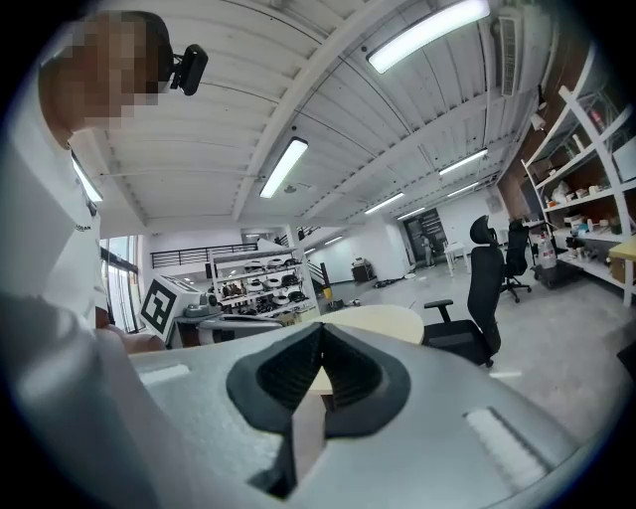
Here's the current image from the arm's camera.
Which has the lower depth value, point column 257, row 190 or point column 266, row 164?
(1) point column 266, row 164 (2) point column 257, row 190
1
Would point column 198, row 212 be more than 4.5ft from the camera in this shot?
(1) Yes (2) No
1
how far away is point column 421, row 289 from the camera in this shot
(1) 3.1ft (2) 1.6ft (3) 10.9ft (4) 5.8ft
3
